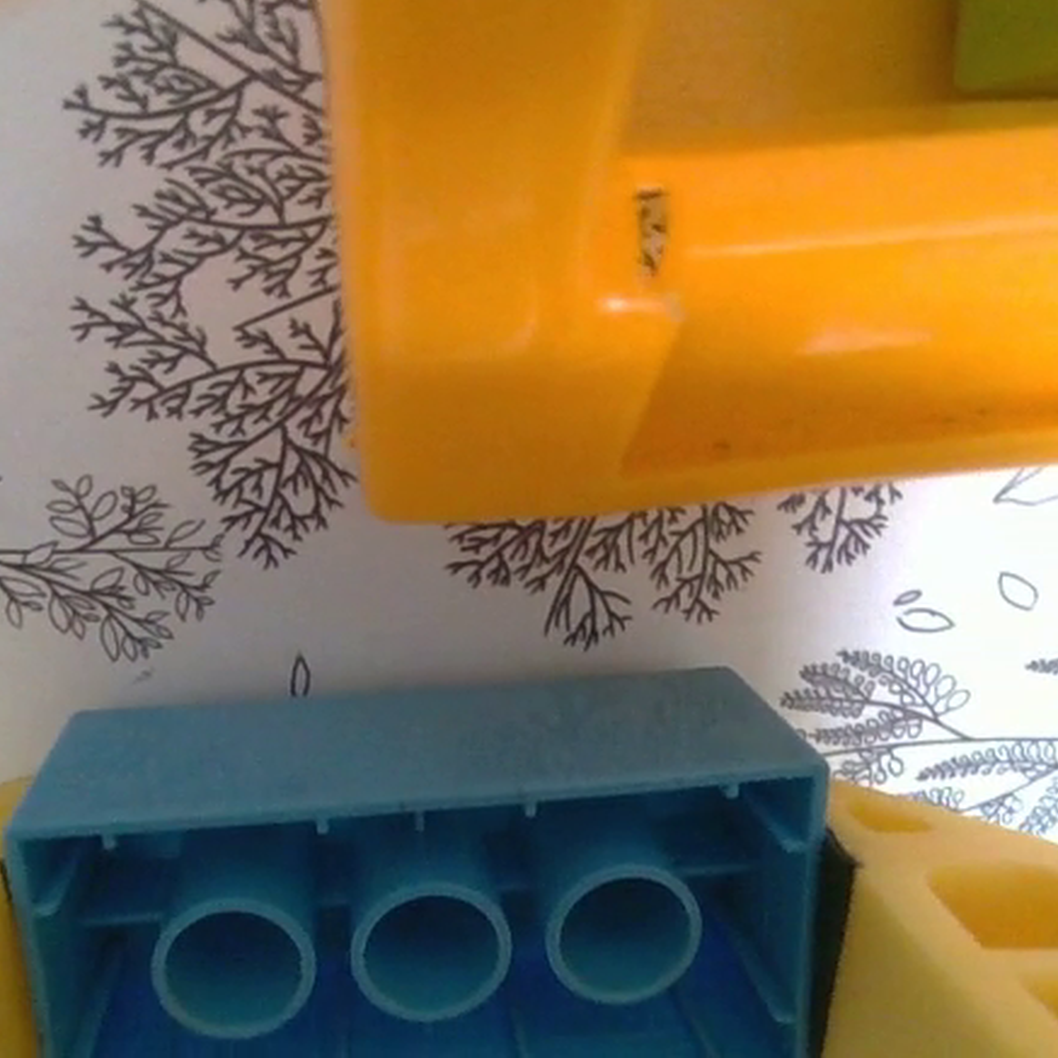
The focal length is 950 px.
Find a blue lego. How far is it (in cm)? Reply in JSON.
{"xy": [570, 865], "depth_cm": 7.6}
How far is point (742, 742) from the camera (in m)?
0.080
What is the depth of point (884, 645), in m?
0.098
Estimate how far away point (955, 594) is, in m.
0.098
